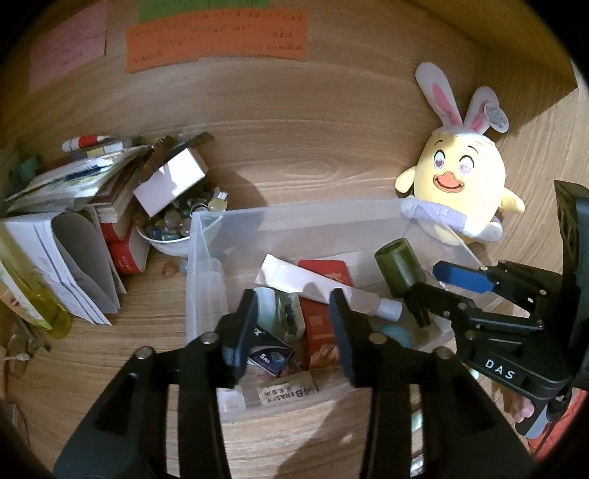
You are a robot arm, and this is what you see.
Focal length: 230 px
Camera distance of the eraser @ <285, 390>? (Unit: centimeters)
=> 13.1
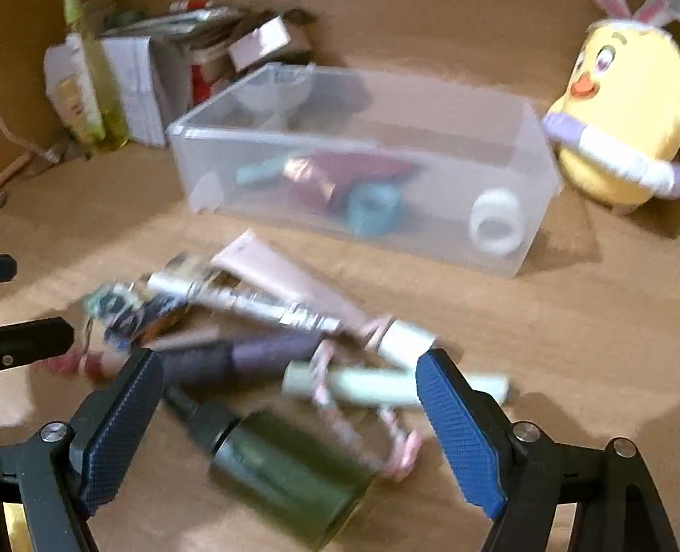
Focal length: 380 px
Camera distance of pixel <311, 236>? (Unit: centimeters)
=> 27.0
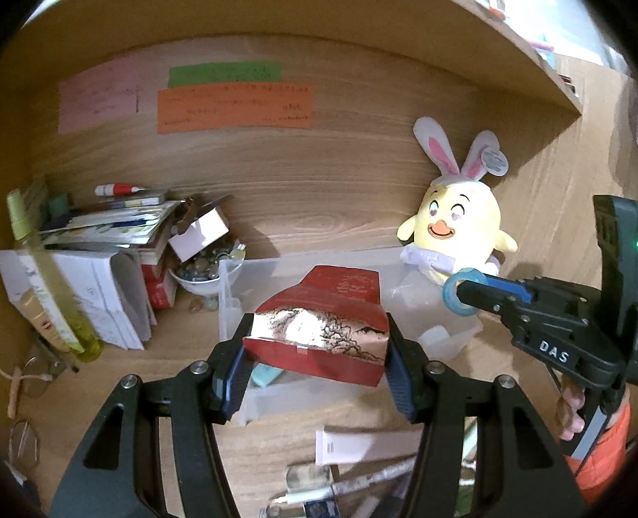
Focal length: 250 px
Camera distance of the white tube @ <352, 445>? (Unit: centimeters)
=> 17.6
